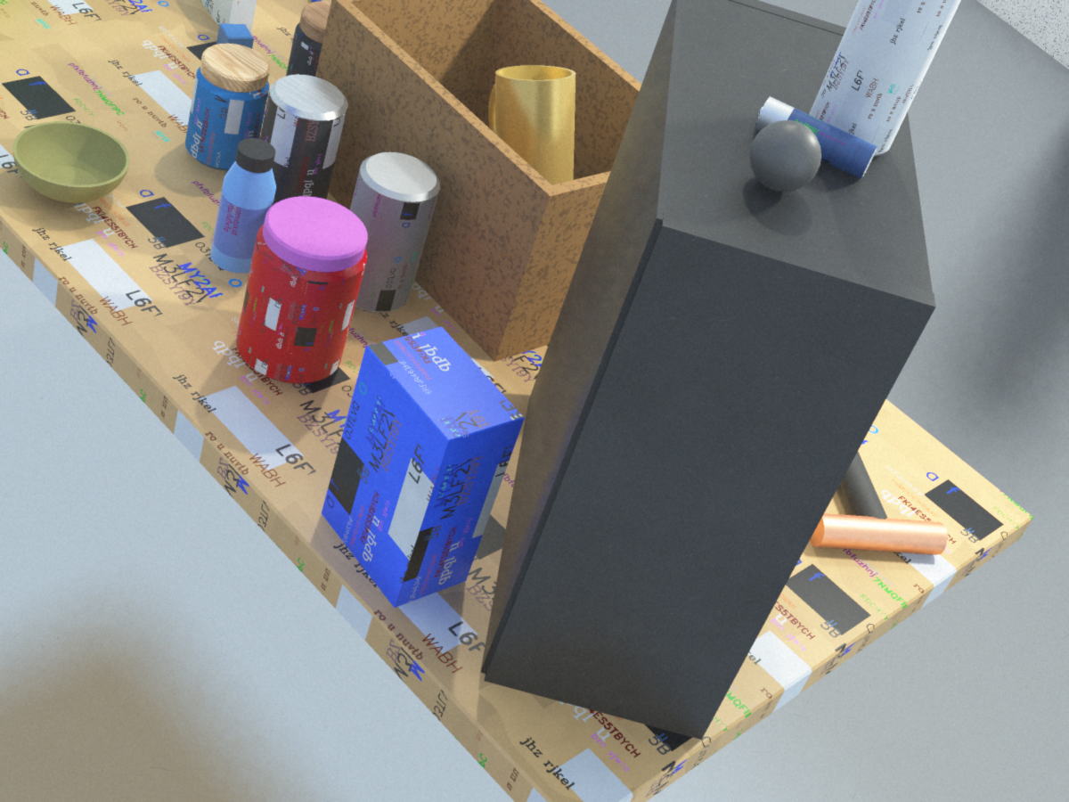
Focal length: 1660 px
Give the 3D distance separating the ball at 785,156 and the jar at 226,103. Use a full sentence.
The actual distance between the ball at 785,156 and the jar at 226,103 is close to 2.2 ft.
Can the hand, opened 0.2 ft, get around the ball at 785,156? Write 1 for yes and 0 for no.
1
